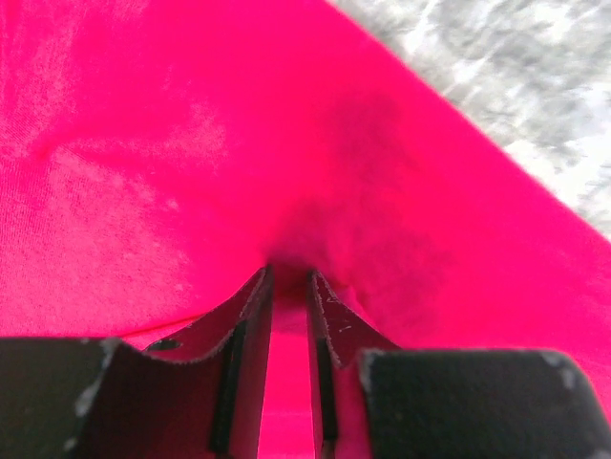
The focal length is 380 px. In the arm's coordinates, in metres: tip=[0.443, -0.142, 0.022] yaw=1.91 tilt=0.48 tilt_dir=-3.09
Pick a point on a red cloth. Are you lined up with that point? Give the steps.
Red cloth: pixel (189, 142)
Where the gripper would land: (287, 266)
Error right in the image ≈ -0.034 m
Error up in the image ≈ 0.052 m
Image right, in the arm's axes = (cos(yaw), sin(yaw)) = (cos(1.91), sin(1.91)) = (-0.333, 0.943)
Image up, in the arm's axes = (-sin(yaw), cos(yaw)) = (-0.943, -0.333)
Move = error right × image right + error up × image up = -0.034 × (-0.333, 0.943) + 0.052 × (-0.943, -0.333) = (-0.038, -0.049) m
New position = tip + move = (0.443, -0.142) + (-0.038, -0.049) = (0.405, -0.191) m
Distance to move = √((-0.038)² + (-0.049)²) = 0.062 m
Lined up (within 0.02 m)? 0.062 ≥ 0.02, so no
